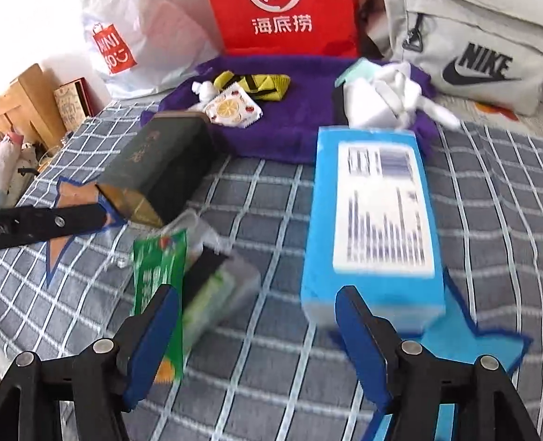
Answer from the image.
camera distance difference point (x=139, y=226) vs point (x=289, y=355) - 3.8 in
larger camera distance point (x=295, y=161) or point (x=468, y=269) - point (x=295, y=161)
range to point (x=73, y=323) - 8.7 in
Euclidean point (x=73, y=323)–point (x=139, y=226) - 5.0 in
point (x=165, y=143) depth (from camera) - 10.3 in
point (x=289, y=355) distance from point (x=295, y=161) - 7.5 in
